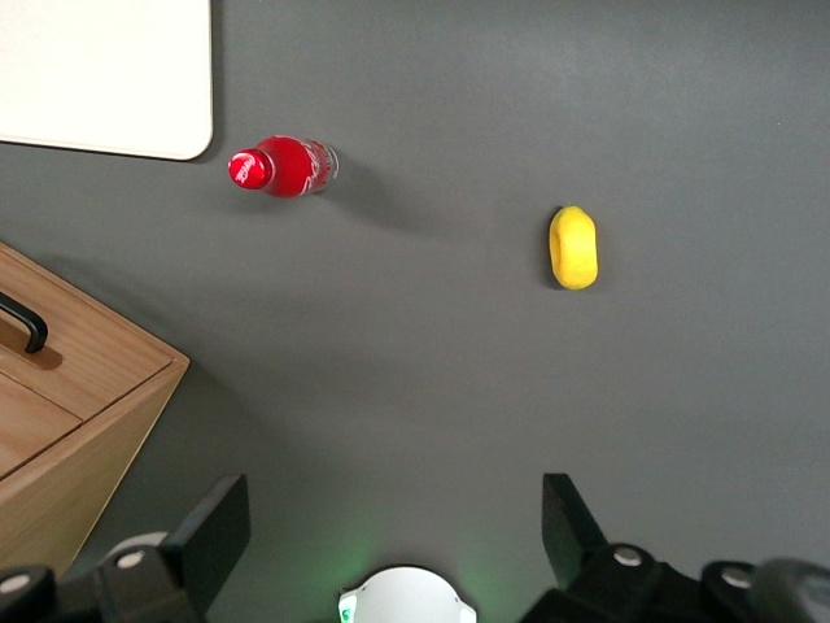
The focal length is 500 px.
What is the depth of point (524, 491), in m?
0.620
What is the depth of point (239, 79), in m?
0.493
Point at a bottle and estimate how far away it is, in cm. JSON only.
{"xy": [287, 168], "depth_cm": 37.9}
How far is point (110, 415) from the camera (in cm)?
44.4
